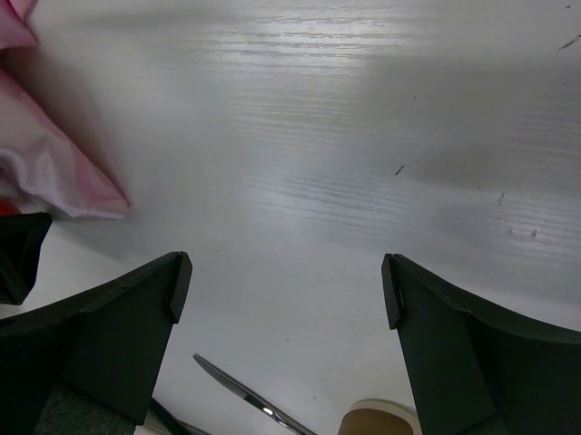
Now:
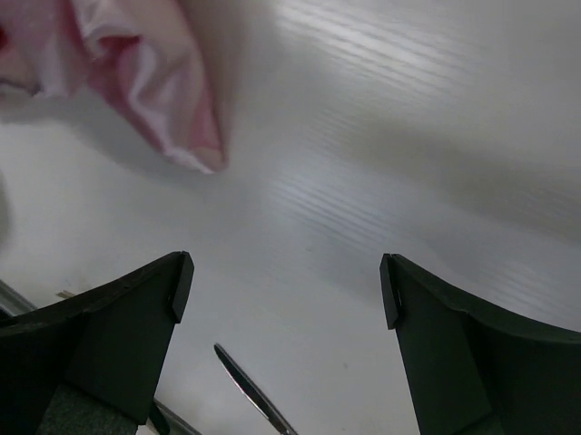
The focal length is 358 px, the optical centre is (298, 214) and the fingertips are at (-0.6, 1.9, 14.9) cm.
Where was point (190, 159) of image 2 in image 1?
[95, 213]
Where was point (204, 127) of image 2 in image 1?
[94, 186]
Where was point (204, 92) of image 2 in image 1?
[79, 160]
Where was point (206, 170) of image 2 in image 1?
[118, 216]
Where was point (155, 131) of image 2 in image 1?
[55, 202]
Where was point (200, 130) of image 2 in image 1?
[90, 189]
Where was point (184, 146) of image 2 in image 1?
[83, 206]
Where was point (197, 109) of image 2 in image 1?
[78, 174]
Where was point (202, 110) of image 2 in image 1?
[85, 174]
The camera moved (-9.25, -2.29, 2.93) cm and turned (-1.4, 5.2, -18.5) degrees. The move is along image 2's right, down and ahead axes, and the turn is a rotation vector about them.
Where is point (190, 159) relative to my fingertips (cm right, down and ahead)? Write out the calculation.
Same point in image 1: (95, 213)
Lens distortion: small
Corrected for the turn = (95, 213) rotated by (1.4, -5.2, 18.5) degrees = (63, 130)
Parallax in x = 63 - 190 = -127 px
Pixels from centre = 63 - 298 = -235 px
Depth = (focal length * move right - pixels from centre * move ahead) / parallax = (358 * (-9.25) - (-235) * 2.93) / (-127) = (-3311.5 - (-688.55)) / (-127) = -2622.95 / (-127) = 20.7 cm
Right of the camera = (x - centre x) * depth / focal length = (190 - 298) * 20.7 / 358 = -6.2 cm
Down from the camera = (y - centre y) * depth / focal length = (159 - 214) * 20.7 / 358 = -3.2 cm
Offset = (right, down, depth) - fingertips = (-6.2, -3.2, 20.7) - (-0.6, 1.9, 14.9) = (-5.6, -5.1, 5.8) cm
If I closed now, would that point be between the fingertips? no
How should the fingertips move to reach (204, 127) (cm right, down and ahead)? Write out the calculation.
Same point in image 1: (94, 186)
Lens distortion: small
Corrected for the turn = (94, 186) rotated by (1.4, -5.2, 18.5) degrees = (71, 103)
Parallax in x = 71 - 204 = -133 px
Pixels from centre = 71 - 298 = -227 px
Depth = (focal length * move right - pixels from centre * move ahead) / parallax = (358 * (-9.25) - (-227) * 2.93) / (-133) = (-3311.5 - (-665.11)) / (-133) = -2646.39 / (-133) = 19.9 cm
Right of the camera = (x - centre x) * depth / focal length = (204 - 298) * 19.9 / 358 = -5.2 cm
Down from the camera = (y - centre y) * depth / focal length = (127 - 214) * 19.9 / 358 = -4.8 cm
Offset = (right, down, depth) - fingertips = (-5.2, -4.8, 19.9) - (-0.6, 1.9, 14.9) = (-4.6, -6.7, 5.0) cm
If I closed now, would that point be between the fingertips? no
